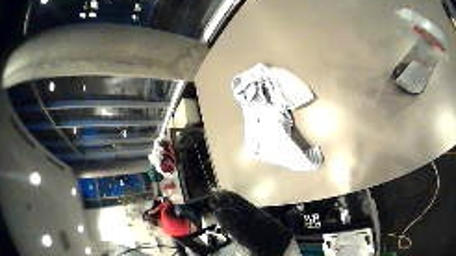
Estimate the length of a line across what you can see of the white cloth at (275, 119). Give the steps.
True size ≈ 33.6 cm
Endpoints: (269, 68), (282, 165)
Apparent size = √((282 - 269)² + (165 - 68)²) = 98 px
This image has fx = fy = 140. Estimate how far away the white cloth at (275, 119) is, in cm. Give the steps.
Distance = focal length × true size / apparent size = 140 × 33.6 / 98 = 48.0 cm
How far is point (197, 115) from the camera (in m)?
2.37
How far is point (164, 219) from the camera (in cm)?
168.9
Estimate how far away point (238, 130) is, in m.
0.65
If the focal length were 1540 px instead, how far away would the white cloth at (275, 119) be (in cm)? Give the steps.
Distance = focal length × true size / apparent size = 1540 × 33.6 / 98 = 528.0 cm
